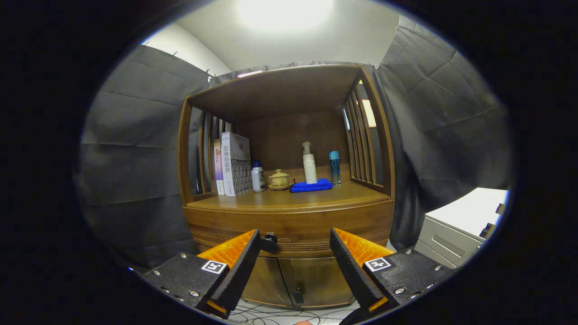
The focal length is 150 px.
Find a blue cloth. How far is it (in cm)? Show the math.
Pixel: (323, 184)
Edges: (290, 189), (331, 182)
Span in pixels = sqrt((331 - 290)^2 + (189 - 182)^2) = 42 px
True span: about 13.1 cm
Distance from the camera = focal length * true span / span in pixels = 150 * 13.1 / 42 = 46.8 cm
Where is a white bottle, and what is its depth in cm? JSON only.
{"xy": [308, 157], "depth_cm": 54.3}
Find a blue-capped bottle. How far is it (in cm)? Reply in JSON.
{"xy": [334, 155], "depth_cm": 51.3}
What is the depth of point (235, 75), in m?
1.213
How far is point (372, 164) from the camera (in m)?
0.353
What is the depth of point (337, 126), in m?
0.606
